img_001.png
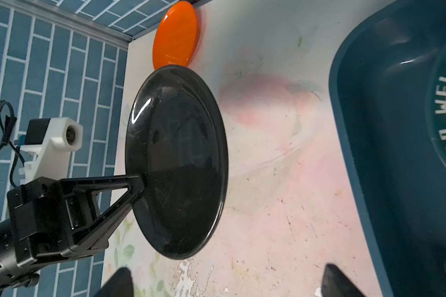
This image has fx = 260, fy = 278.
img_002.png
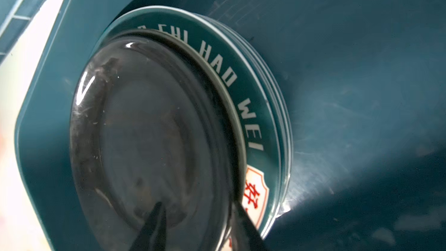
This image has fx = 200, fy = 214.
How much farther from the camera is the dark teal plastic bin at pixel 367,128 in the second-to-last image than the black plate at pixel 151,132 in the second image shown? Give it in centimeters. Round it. 13 centimeters
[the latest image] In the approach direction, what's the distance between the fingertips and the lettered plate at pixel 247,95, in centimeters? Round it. 4 centimeters
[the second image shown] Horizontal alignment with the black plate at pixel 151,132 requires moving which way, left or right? left
